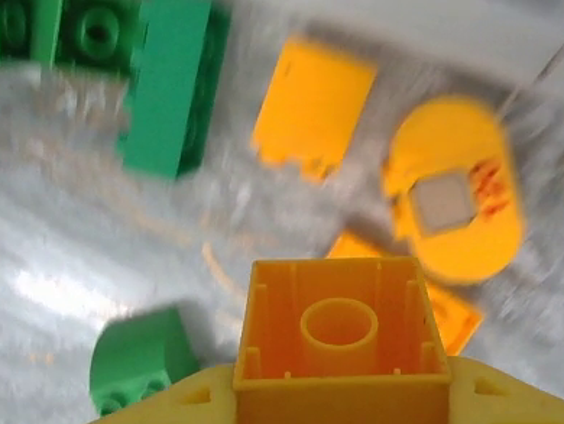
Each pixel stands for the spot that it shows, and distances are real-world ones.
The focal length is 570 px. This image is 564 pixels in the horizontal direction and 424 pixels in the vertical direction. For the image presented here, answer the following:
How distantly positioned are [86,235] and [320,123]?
0.375 ft

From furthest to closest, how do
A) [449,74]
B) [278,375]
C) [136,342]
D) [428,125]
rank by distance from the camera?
[136,342], [449,74], [428,125], [278,375]

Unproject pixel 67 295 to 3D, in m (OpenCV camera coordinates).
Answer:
(-0.090, 0.035, 0.247)

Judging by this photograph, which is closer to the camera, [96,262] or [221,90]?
[221,90]

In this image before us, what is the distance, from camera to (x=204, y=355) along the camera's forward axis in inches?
9.65

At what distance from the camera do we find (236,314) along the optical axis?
239mm

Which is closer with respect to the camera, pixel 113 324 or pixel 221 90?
pixel 221 90

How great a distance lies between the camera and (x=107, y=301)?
24.6 centimetres

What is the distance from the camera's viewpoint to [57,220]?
0.241m

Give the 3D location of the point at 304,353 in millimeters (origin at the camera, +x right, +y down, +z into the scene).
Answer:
(4, 26, 104)

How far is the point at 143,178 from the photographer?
232mm

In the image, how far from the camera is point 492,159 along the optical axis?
0.181m

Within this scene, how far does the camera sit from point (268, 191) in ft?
0.741

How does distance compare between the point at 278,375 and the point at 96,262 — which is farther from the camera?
the point at 96,262

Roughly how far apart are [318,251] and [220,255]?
4.0 centimetres

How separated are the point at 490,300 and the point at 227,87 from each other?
13.5 centimetres

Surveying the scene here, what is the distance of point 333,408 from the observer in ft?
0.274

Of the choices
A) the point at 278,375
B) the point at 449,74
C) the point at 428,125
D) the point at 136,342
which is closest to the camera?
the point at 278,375

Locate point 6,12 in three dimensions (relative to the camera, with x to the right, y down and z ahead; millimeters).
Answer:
(-97, -71, 204)

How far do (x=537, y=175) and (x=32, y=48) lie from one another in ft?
0.637

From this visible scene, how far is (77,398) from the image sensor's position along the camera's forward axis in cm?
25.7

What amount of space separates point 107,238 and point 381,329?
0.515ft

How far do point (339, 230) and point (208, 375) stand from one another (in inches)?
5.58
